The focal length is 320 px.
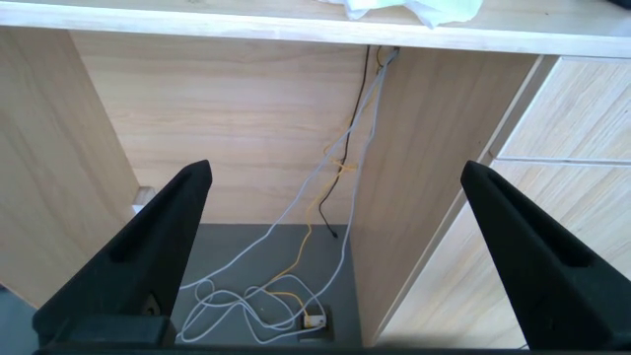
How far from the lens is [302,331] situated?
1.018 m

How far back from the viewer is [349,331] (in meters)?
1.029

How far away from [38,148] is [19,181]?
80 millimetres

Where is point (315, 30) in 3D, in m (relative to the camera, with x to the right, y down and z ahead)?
(0.000, -0.121, 0.260)

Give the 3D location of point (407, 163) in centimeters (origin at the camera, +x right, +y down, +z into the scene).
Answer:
(18.1, -4.4, 65.8)

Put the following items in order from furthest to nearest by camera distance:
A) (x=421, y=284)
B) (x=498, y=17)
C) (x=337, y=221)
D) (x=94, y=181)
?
(x=337, y=221) → (x=94, y=181) → (x=421, y=284) → (x=498, y=17)

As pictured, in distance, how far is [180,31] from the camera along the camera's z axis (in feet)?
0.857

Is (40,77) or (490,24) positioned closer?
(490,24)

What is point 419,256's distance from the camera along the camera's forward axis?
592 mm

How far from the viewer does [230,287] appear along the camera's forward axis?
1.090 metres

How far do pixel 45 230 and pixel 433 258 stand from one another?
76.3cm

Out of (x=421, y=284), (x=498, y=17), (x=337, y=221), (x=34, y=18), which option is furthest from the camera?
(x=337, y=221)

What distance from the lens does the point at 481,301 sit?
674 mm

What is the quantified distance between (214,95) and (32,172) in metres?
0.412

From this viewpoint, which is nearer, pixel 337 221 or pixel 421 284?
pixel 421 284

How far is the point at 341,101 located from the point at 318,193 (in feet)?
1.176

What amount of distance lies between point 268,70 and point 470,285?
64.3cm

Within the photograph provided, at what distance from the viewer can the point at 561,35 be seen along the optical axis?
0.277 metres

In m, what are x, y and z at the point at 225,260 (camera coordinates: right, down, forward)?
(-0.309, 0.256, 1.144)

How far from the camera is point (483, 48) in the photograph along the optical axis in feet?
0.912

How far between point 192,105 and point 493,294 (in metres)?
0.822

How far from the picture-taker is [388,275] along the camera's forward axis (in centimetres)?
76.7

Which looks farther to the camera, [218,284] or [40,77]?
[218,284]
